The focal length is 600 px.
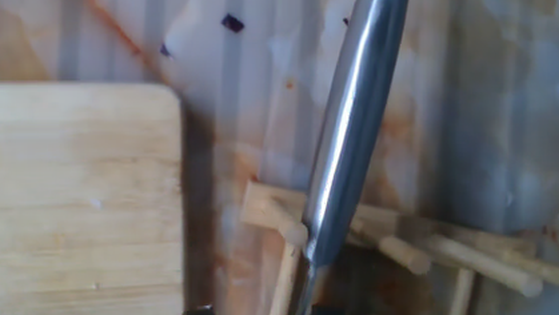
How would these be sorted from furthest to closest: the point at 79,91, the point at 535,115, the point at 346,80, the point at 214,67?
the point at 535,115 > the point at 214,67 > the point at 79,91 > the point at 346,80

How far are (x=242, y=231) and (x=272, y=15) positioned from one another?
0.11m

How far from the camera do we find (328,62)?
1.039 feet

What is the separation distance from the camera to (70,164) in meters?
0.28

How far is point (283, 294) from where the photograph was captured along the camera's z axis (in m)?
0.31

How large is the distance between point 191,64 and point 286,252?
108 millimetres

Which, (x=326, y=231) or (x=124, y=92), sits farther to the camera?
(x=124, y=92)

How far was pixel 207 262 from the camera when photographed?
0.31 m

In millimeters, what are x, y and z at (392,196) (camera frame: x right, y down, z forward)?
(61, 21, 325)

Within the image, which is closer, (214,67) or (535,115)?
(214,67)

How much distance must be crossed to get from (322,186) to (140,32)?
0.449 feet

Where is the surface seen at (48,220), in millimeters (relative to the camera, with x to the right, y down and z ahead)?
(-108, 30, 282)

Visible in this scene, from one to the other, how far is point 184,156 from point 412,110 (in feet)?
0.41

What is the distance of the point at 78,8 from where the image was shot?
0.976 feet

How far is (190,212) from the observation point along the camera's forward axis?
1.013ft

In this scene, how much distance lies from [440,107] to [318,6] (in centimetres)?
8.6

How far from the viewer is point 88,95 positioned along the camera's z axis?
0.927 ft

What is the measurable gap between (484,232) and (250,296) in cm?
13.0

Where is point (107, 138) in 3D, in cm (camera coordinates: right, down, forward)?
(-8.1, -0.9, 28.4)

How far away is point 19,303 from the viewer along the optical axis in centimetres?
28.1

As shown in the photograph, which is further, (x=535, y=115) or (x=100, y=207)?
(x=535, y=115)

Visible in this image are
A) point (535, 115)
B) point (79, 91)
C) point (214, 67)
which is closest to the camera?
point (79, 91)

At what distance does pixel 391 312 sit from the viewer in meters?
0.33
